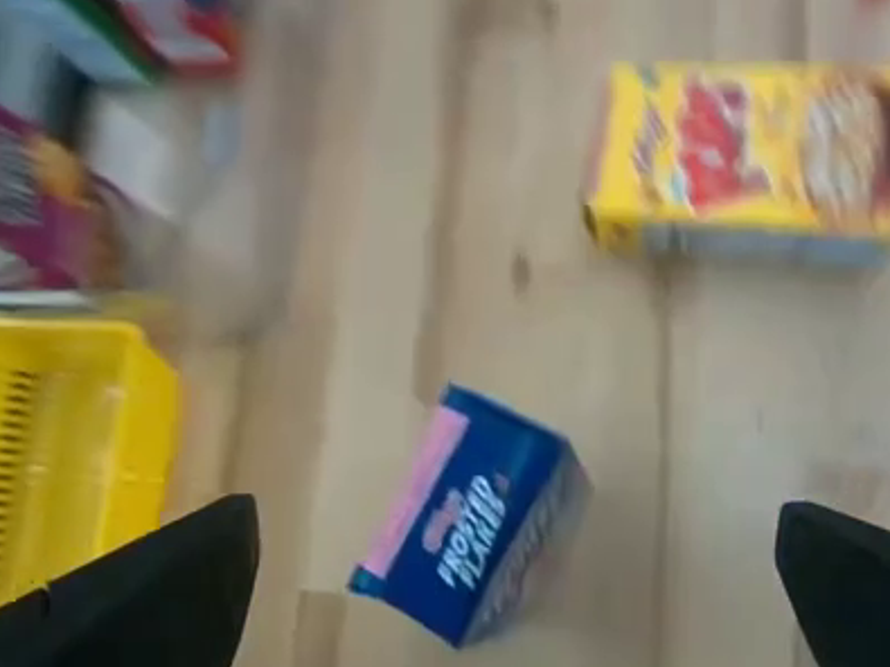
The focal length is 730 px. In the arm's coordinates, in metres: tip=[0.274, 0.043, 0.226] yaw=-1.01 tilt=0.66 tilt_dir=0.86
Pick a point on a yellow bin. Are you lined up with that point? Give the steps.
Yellow bin: pixel (50, 406)
Spot straight below the gripper: (595, 581)
Error right in the picture ≈ -0.288 m
Error up in the picture ≈ 0.096 m
Picture right, in the arm's axes = (cos(yaw), sin(yaw)) = (cos(-1.01), sin(-1.01)) = (0.532, -0.847)
Picture up, in the arm's axes = (-sin(yaw), cos(yaw)) = (0.847, 0.532)
Move = error right · picture right + error up · picture up = -0.288 · (0.532, -0.847) + 0.096 · (0.847, 0.532) = (-0.072, 0.295) m
Target = tip + move = (0.274, 0.043) + (-0.072, 0.295) = (0.202, 0.338) m
Distance to move = √((-0.072)² + 0.295²) = 0.304 m
Lined up (within 0.02 m)? 0.304 ≥ 0.02, so no
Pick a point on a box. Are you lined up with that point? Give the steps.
Box: pixel (751, 158)
Spot straight below the gripper: (595, 581)
Error right in the picture ≈ 0.075 m
Error up in the picture ≈ 0.163 m
Picture right, in the arm's axes = (cos(yaw), sin(yaw)) = (cos(-1.01), sin(-1.01)) = (0.532, -0.847)
Picture up, in the arm's axes = (-sin(yaw), cos(yaw)) = (0.847, 0.532)
Move = error right · picture right + error up · picture up = 0.075 · (0.532, -0.847) + 0.163 · (0.847, 0.532) = (0.178, 0.023) m
Target = tip + move = (0.274, 0.043) + (0.178, 0.023) = (0.452, 0.066) m
Distance to move = √(0.178² + 0.023²) = 0.179 m
Lined up (within 0.02 m)? 0.179 ≥ 0.02, so no
